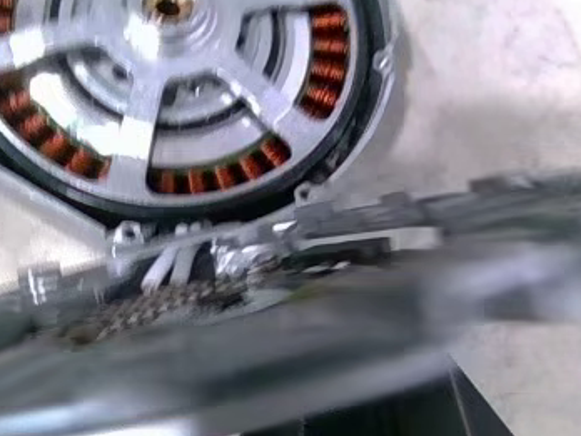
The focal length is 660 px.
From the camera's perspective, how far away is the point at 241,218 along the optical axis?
12.9 cm

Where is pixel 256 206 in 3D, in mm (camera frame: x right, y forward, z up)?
(-7, 130, 2)

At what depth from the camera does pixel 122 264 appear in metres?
0.120

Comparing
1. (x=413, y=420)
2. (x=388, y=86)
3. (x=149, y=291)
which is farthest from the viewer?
(x=388, y=86)

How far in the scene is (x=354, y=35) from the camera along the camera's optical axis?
14.9 cm

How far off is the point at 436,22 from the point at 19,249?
119mm

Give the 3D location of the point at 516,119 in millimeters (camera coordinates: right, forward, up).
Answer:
(60, 177, 26)

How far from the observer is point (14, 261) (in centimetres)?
14.6

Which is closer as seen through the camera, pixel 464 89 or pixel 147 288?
pixel 147 288

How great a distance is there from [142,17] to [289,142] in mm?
40

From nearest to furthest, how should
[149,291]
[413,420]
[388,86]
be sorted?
[413,420]
[149,291]
[388,86]

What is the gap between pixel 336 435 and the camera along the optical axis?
6.8 centimetres

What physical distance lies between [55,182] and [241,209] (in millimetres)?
39

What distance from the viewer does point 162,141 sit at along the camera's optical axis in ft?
0.451

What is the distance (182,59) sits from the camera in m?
0.141

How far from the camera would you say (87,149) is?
0.137 meters

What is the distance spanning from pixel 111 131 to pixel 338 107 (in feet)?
0.157

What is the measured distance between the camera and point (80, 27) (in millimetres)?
138

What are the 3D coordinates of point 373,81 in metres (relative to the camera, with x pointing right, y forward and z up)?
(0.019, 0.153, 0.031)

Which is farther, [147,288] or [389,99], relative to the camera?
[389,99]

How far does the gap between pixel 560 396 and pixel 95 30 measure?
0.458ft

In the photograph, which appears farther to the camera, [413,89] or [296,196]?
[413,89]
